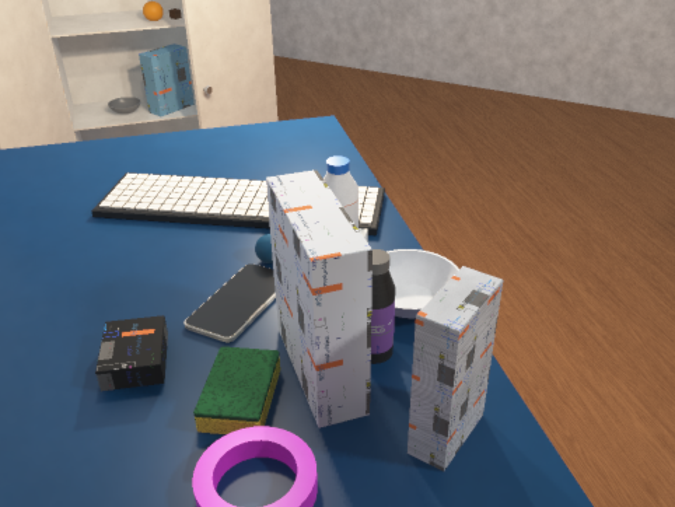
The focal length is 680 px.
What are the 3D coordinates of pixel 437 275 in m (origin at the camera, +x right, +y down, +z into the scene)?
(0.130, 0.028, 0.874)

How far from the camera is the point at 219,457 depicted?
2.046 ft

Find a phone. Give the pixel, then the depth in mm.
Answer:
(234, 304), 846 mm

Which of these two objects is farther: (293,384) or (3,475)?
(293,384)

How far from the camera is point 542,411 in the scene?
167.7cm

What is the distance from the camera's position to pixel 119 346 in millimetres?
751

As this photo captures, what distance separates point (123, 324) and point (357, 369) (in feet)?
0.97

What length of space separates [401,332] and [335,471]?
21.8 cm

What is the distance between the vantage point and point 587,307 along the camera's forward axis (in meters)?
2.03

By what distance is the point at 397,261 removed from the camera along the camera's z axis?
88.8cm

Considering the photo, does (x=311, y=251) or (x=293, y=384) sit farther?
(x=293, y=384)

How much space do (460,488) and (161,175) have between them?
73.6cm

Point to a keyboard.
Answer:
(209, 202)

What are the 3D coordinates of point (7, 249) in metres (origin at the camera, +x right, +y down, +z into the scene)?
(-0.465, -0.004, 0.976)

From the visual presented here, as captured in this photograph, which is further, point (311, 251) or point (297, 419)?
point (297, 419)

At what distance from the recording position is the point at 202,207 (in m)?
1.04

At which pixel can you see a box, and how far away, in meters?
(451,364), 0.562 meters

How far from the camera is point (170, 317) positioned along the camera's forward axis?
0.84 metres

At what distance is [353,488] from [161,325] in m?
0.30

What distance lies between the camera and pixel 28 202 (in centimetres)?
109.4
